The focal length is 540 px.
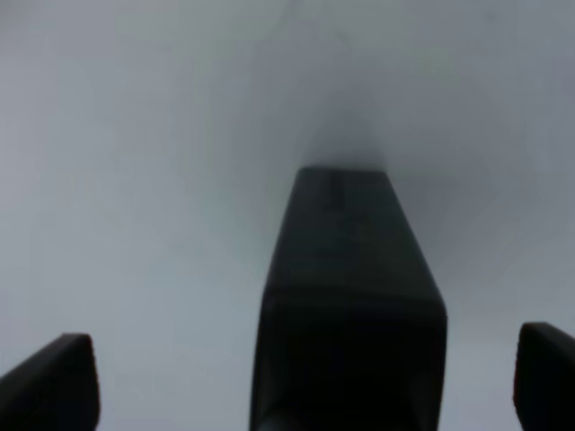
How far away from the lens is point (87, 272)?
0.713 ft

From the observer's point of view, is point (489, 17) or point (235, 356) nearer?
point (489, 17)

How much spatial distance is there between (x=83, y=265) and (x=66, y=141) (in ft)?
0.161

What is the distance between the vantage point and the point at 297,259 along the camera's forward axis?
0.108 m

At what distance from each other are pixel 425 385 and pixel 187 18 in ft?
0.488

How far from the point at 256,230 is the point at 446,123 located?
81 mm

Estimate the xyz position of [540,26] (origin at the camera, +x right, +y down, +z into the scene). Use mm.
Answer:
(85, -65, 184)

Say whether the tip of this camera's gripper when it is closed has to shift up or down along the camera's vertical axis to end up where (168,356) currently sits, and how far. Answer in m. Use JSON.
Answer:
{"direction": "down", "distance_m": 0.026}

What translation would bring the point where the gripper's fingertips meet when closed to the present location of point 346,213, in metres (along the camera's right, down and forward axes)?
(0.011, -0.032, 0.022)

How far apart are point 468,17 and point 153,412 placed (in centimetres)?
19.8

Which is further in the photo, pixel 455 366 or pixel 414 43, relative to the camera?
pixel 455 366

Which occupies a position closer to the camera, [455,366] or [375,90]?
[375,90]

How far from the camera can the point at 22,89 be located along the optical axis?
20.0 cm

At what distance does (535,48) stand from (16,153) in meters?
0.191

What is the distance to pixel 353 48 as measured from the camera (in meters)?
0.190

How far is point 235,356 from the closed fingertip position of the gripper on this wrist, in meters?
0.111

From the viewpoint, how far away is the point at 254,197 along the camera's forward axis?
0.676 ft

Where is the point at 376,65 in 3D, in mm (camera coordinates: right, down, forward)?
(32, -54, 191)

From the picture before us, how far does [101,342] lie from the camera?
0.225m

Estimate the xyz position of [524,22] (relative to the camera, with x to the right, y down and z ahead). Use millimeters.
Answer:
(80, -66, 184)

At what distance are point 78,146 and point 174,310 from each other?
74 millimetres

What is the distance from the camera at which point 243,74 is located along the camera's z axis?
0.637 feet

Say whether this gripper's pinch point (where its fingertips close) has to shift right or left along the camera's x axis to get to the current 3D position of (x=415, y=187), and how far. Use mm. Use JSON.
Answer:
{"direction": "right", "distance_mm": 44}

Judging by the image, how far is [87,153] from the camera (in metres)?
0.205

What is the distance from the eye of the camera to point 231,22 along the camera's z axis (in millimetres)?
190
